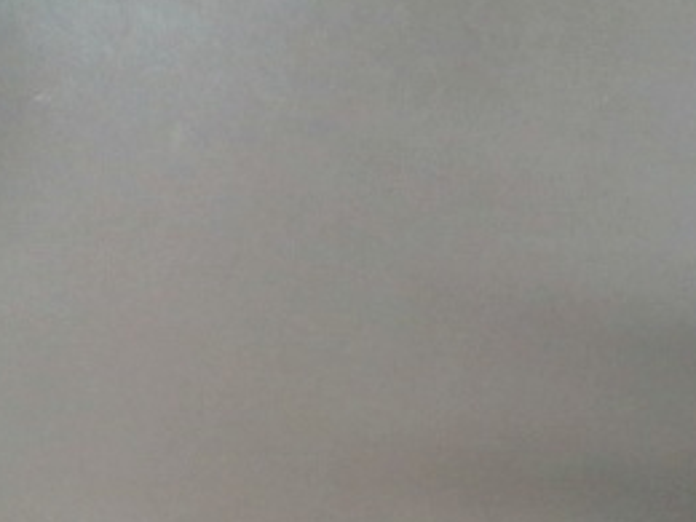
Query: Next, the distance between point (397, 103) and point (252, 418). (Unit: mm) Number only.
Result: 201
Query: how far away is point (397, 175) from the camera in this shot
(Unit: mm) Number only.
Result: 590
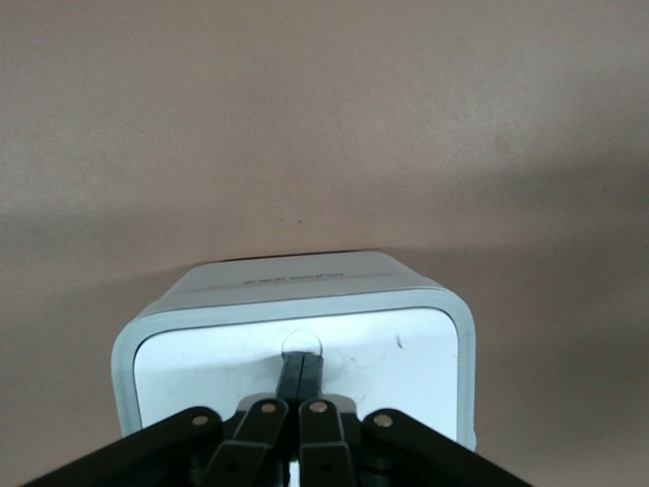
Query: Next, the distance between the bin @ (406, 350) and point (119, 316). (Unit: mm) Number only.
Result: 203
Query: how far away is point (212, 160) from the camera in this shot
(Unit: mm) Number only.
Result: 253
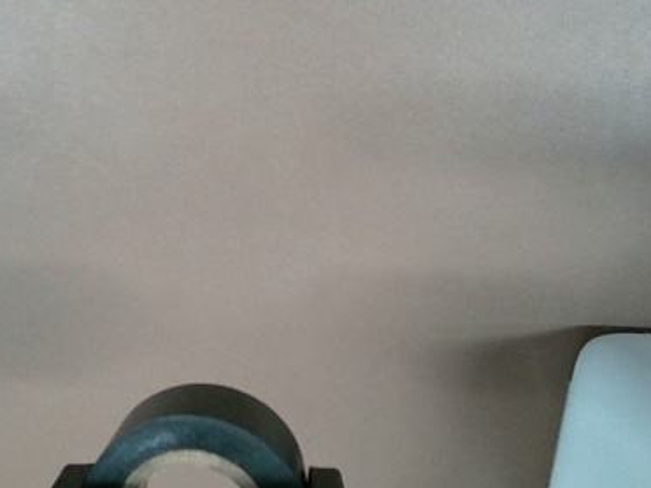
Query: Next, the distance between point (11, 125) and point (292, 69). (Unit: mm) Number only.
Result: 123
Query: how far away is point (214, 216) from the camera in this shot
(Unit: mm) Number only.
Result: 299
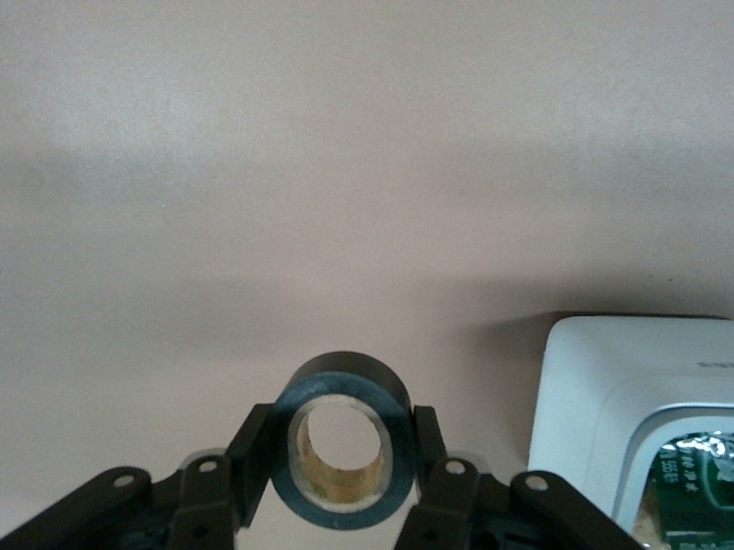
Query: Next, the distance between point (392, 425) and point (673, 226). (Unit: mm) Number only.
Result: 232
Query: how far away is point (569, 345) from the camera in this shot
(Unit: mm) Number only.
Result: 257
